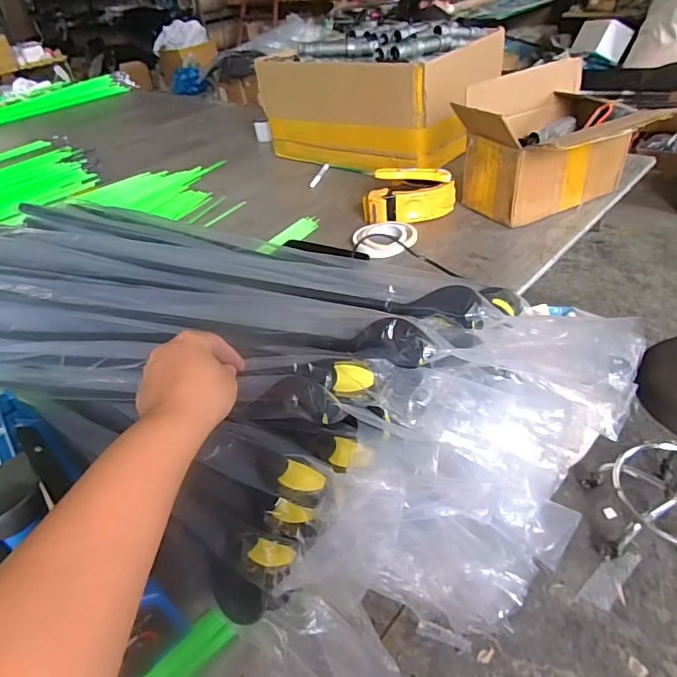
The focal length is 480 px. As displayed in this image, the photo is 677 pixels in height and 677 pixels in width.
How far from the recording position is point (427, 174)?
0.880m

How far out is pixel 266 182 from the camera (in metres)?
1.125

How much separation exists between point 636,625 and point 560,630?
0.153m

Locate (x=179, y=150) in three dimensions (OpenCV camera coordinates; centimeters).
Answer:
(-46.5, -54.9, 140.8)

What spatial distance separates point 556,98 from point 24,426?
95.7cm

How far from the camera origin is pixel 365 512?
0.368m

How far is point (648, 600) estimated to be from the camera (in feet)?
3.308

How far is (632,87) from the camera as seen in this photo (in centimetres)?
197.9

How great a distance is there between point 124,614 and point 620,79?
8.442 ft

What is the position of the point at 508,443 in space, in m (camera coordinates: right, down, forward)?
(0.134, 0.083, 0.376)

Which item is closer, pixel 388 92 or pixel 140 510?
pixel 140 510

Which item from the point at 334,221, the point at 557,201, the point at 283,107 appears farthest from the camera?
the point at 283,107

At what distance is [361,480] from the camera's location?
14.70 inches

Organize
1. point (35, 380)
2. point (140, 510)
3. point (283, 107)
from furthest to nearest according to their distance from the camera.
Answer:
point (283, 107)
point (35, 380)
point (140, 510)

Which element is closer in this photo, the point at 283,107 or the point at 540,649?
the point at 540,649

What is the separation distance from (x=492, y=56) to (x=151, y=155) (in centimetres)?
95.2

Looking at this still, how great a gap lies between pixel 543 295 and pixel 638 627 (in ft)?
3.865

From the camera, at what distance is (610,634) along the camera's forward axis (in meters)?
0.983

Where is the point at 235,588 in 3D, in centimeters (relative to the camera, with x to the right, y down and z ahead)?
(-7.8, 19.2, 36.8)

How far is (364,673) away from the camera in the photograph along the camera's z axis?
1.284 ft

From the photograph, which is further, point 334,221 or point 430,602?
point 334,221

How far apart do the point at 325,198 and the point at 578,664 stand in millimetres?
1076

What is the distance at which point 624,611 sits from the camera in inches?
39.55
